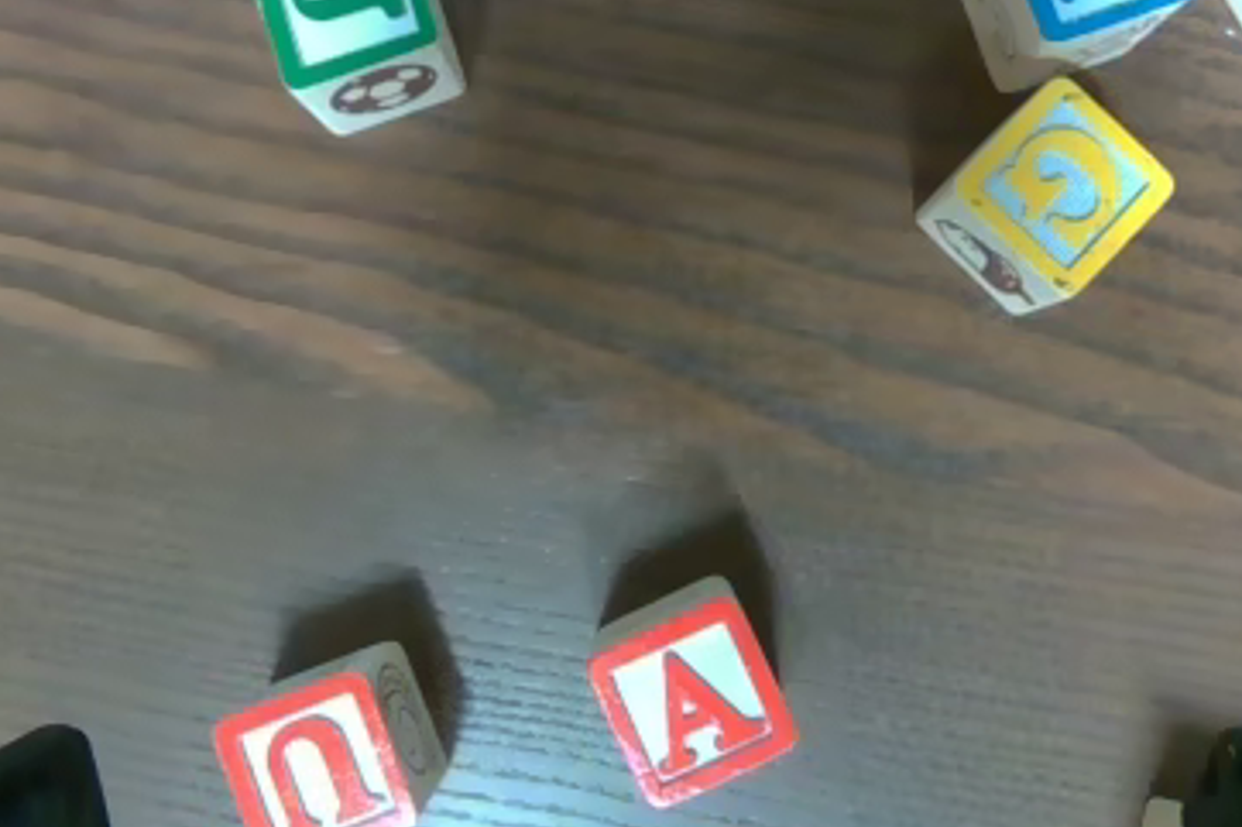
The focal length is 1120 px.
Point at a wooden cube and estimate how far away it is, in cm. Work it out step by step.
Position in the image: (1058, 190)
Edges: (989, 143), (1106, 260)
Size in the image = √((1106 − 989)² + (260 − 143)²) = 165 px
Actual size ≈ 3.0 cm
Depth = focal length × actual size ÷ size in the image = 1120 × 3.0 ÷ 165 = 20.4 cm
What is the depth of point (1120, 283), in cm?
22.9
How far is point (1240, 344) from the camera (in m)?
0.229
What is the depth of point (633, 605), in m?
0.229
